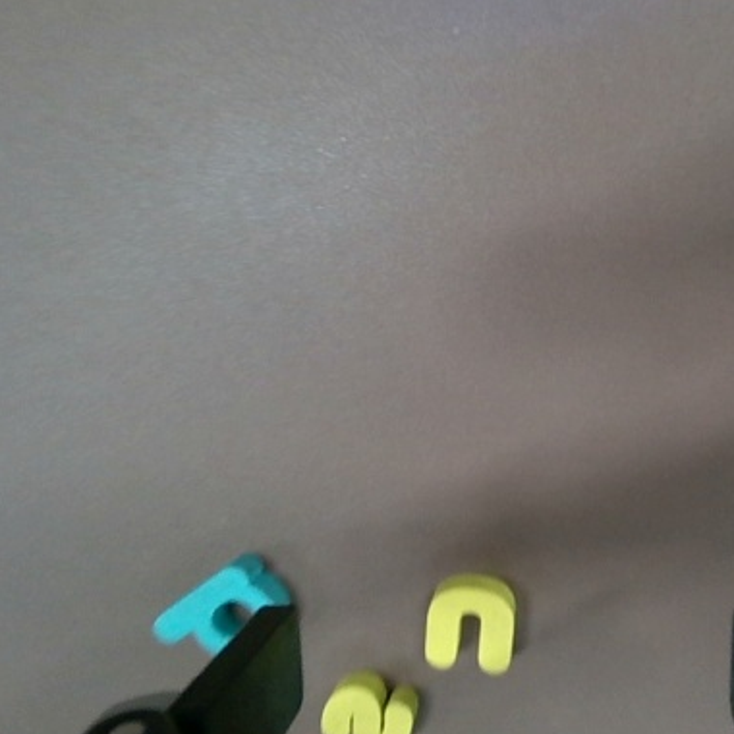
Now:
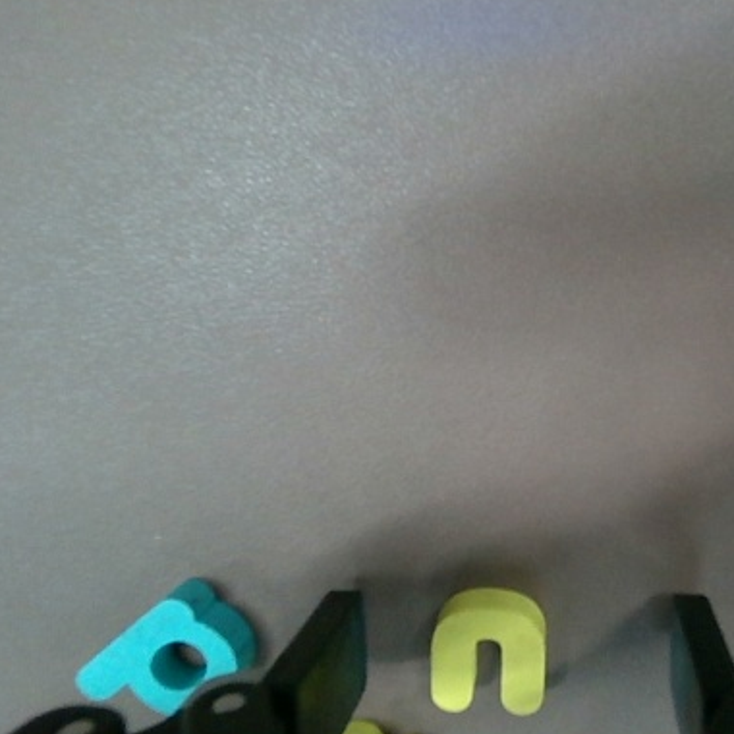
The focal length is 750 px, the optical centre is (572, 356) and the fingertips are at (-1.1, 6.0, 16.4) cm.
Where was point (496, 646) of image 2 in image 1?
[476, 619]
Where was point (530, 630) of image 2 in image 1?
[503, 608]
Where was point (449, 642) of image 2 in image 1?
[441, 614]
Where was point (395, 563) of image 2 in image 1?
[405, 547]
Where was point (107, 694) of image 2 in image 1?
[176, 638]
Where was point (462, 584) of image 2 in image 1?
[455, 567]
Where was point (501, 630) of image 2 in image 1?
[481, 607]
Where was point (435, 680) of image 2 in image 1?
[428, 643]
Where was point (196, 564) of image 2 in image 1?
[251, 543]
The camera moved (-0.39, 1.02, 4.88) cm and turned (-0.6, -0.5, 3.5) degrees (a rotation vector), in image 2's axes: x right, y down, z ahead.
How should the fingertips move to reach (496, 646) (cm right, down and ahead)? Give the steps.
In image 1: (476, 619)
Lens distortion: small
With the camera's turn undone = (476, 619) rotated by (0.6, 0.5, -3.5) degrees = (499, 615)
Shift in y = 615 - 646 = -31 px
Pixels from centre = 615 - 356 = 259 px
Depth = (focal length × move down - pixels from centre × move ahead) / shift = (750 × 1.02 - 259 × 4.88) / (-31) = (765 - 1263.92) / (-31) = -498.92 / (-31) = 16.1 cm
Right of the camera = (x - centre x) × depth / focal length = (496 - 572) × 16.1 / 750 = -1.6 cm
Down from the camera = (y - centre y) × depth / focal length = (646 - 356) × 16.1 / 750 = 6.2 cm
Offset = (right, down, depth) - fingertips = (-1.6, 6.2, 16.1) - (-1.1, 6.0, 16.4) = (-0.5, 0.2, -0.3) cm
Between the fingers? yes
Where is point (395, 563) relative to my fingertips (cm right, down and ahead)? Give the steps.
In image 1: (405, 547)
Lens distortion: small
With the camera's turn undone = (405, 547) rotated by (0.6, 0.5, -3.5) degrees = (424, 548)
Shift in x = 424 - 395 = 29 px
Pixels from centre = 424 - 572 = -148 px
Depth = (focal length × move right - pixels from centre × move ahead) / shift = (750 × (-0.39) - (-148) × 4.88) / 29 = (-292.5 - (-722.24)) / 29 = 429.74 / 29 = 14.8 cm
Right of the camera = (x - centre x) × depth / focal length = (395 - 572) × 14.8 / 750 = -3.5 cm
Down from the camera = (y - centre y) × depth / focal length = (563 - 356) × 14.8 / 750 = 4.1 cm
Offset = (right, down, depth) - fingertips = (-3.5, 4.1, 14.8) - (-1.1, 6.0, 16.4) = (-2.4, -1.9, -1.6) cm
Between the fingers? no
